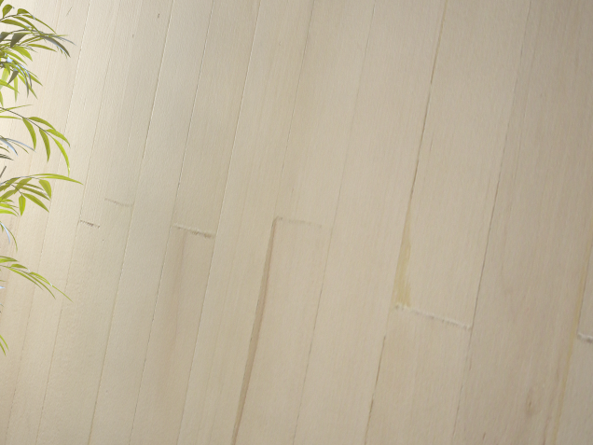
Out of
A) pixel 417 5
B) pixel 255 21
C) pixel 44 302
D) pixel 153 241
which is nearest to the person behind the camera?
pixel 417 5

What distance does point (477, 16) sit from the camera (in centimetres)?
154

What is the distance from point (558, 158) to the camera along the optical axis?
1.39 metres

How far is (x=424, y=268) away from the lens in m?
1.56

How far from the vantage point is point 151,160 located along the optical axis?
221 centimetres

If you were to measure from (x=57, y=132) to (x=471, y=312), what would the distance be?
3.34 feet

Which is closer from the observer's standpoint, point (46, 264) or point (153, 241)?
point (153, 241)

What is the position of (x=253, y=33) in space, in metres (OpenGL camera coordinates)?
(-0.11, 0.46, -1.98)

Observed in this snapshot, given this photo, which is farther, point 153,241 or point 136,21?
point 136,21

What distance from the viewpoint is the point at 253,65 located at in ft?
6.44

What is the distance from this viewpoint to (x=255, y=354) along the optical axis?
6.07 ft

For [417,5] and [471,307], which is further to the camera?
[417,5]

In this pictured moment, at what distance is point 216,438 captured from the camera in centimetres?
191

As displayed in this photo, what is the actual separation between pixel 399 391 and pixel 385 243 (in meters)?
0.28

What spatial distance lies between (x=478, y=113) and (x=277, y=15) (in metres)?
0.63

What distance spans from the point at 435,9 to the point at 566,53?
0.99 feet

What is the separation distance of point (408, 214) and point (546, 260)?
299 mm

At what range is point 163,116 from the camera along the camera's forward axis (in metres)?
2.19

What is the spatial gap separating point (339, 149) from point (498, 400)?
1.99 feet

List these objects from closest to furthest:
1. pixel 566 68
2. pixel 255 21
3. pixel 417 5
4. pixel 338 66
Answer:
pixel 566 68 → pixel 417 5 → pixel 338 66 → pixel 255 21

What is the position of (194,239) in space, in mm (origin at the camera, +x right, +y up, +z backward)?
(-253, -41, -2045)

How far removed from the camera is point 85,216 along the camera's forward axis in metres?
2.41

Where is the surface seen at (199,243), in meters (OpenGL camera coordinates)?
(-0.24, -0.05, -2.03)
